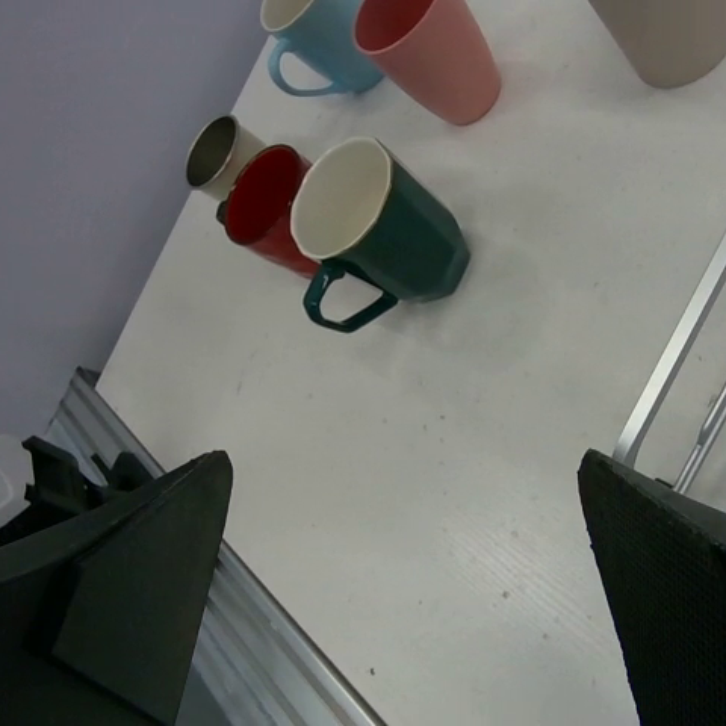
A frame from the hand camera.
### Considering the gripper fingers open to 6 inches, is the dark teal mug at column 406, row 230 narrow enough to fit between them? (yes/no)
yes

### The dark teal mug at column 406, row 230 doesn't move. Which way, right or left, does the red cup at column 268, row 182 need to travel in the image to reach it?
right

